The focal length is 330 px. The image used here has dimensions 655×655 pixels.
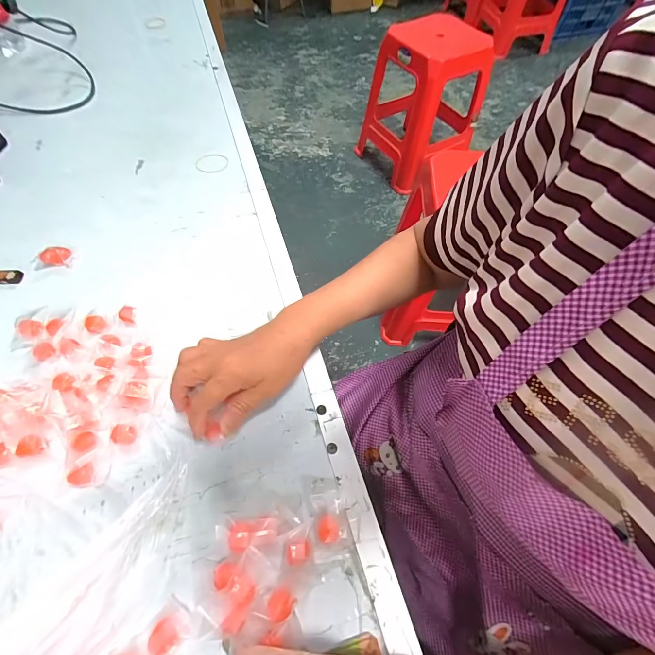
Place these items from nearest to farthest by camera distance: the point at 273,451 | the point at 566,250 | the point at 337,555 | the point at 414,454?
the point at 566,250 < the point at 337,555 < the point at 273,451 < the point at 414,454

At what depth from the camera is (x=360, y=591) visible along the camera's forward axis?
0.267 metres

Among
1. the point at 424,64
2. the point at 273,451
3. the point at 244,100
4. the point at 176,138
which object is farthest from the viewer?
the point at 244,100

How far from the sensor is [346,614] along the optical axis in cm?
26.2

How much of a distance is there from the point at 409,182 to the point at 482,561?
145.0 cm

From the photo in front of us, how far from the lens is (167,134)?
55.6 cm

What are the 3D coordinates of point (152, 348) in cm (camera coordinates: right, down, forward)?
(-19.2, 2.3, 35.9)

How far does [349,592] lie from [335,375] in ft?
2.531

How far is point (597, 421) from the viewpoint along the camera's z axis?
7.31 inches

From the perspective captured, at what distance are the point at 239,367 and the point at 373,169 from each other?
1.542 m

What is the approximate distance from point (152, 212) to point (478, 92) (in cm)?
140.5

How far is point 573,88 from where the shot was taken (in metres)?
0.184

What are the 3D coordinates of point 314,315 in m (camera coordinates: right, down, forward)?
(-0.013, -0.012, 0.322)

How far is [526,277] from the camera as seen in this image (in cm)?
20.6

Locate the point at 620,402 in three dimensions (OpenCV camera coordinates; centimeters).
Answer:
(16.1, 4.1, 17.9)

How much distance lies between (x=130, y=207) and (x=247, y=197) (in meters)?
0.168

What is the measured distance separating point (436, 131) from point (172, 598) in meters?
2.035

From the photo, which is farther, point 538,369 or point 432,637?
point 432,637

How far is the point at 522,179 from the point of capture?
0.223 m

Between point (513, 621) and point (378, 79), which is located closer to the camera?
point (513, 621)

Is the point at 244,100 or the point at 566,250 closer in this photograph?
the point at 566,250

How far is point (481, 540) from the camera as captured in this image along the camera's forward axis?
29.5 centimetres

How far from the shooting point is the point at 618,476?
0.180 meters
